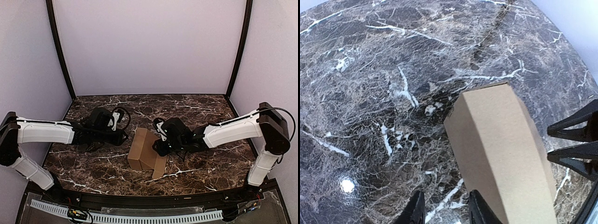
From the wrist camera, does the paper box at (505, 154) show up left or right of the gripper? Tell me briefly. Hmm, right.
What's the forward offset of the paper box at (505, 154) from the fingertips along the tool axis? No need to be exact. Tell me briefly. 3cm ahead.
